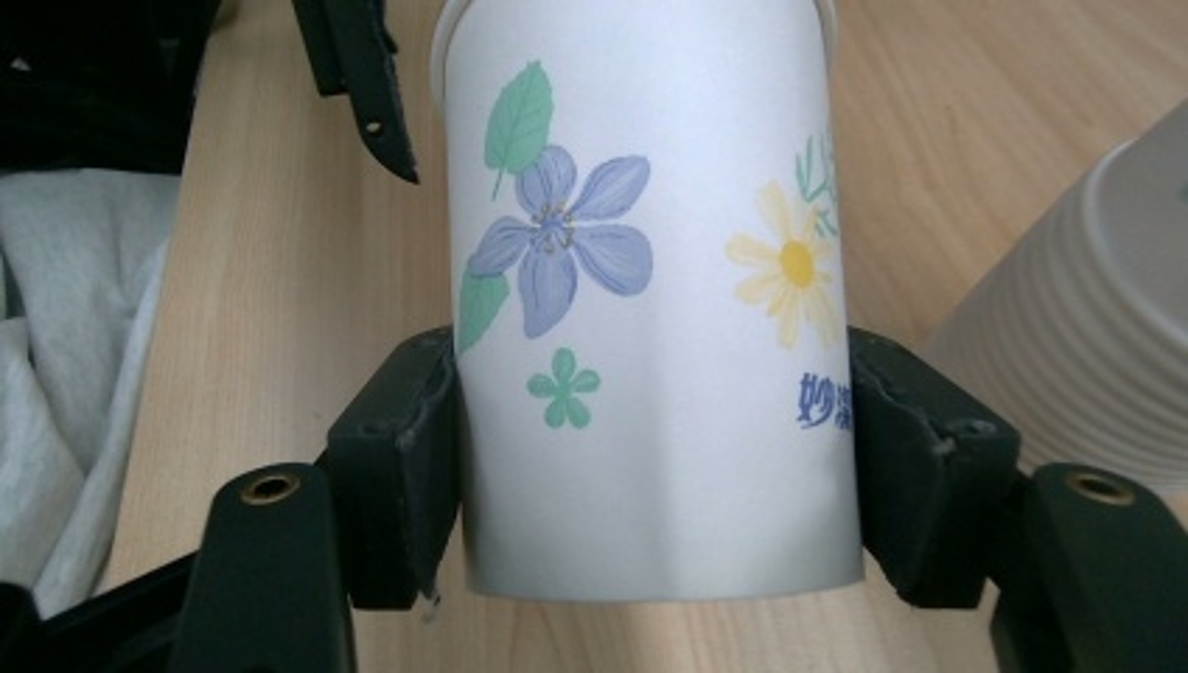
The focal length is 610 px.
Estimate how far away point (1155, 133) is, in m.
0.12
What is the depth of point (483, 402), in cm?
8.2
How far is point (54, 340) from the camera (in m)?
0.23
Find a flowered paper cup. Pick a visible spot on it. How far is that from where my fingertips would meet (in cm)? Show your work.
Where the fingertips would meet: at (640, 371), depth ≈ 11.2 cm
Flowered paper cup: at (651, 295), depth ≈ 7.4 cm
Forward = object depth - fingertip depth = 7.4 - 11.2 = -3.8 cm
Right of the fingertips ≈ -0.2 cm
Down from the fingertips ≈ -1.1 cm
Straight-line distance = sqrt(forward^2 + right^2 + down^2) = sqrt((-3.8)^2 + (-0.2)^2 + (-1.1)^2) = 4.0 cm
